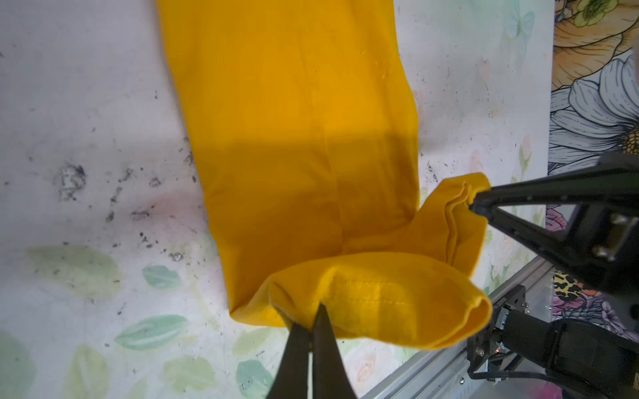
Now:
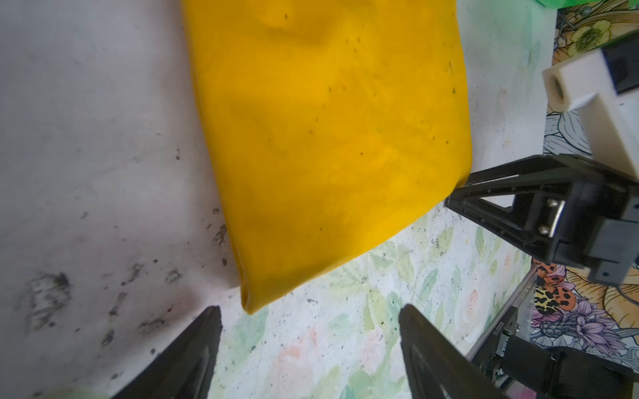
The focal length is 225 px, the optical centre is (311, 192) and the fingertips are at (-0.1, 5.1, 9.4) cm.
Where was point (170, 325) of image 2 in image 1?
[153, 218]
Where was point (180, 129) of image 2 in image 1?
[157, 77]
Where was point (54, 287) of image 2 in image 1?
[75, 174]
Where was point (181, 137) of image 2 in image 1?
[158, 82]
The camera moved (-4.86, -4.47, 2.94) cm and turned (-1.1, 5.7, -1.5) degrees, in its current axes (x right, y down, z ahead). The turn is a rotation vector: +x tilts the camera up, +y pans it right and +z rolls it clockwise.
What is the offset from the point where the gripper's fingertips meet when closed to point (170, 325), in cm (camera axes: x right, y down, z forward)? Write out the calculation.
In image 1: (153, 218)
Lens distortion: small
Corrected for the turn = (153, 218) rotated by (1.1, -5.7, 1.5) degrees = (117, 211)
Parallax in y = 211 - 325 = -114 px
Pixels from centre = 211 - 192 = 19 px
Depth = (focal length · move down - pixels from centre · move ahead) / parallax = (225 · (-4.47) - 19 · 2.94) / (-114) = (-1005.75 - 55.86) / (-114) = -1061.61 / (-114) = 9.3 cm
Right of the camera ≈ -5.8 cm
Down from the camera ≈ 5.2 cm
Offset = (right, down, depth) - fingertips = (-5.8, 5.2, 9.3) - (-0.1, 5.1, 9.4) = (-5.7, 0.1, -0.1) cm
If I closed now, would that point be between the fingertips? no
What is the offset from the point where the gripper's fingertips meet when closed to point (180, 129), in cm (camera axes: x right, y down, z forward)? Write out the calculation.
In image 1: (157, 77)
Lens distortion: small, but non-square pixels can throw off triangulation
Depth by eye ≈ 9.3 cm
Right of the camera ≈ -5.4 cm
Down from the camera ≈ -2.4 cm
Offset = (right, down, depth) - fingertips = (-5.4, -2.4, 9.3) - (-0.1, 5.1, 9.4) = (-5.3, -7.5, -0.1) cm
If I closed now, would that point be between the fingertips? no
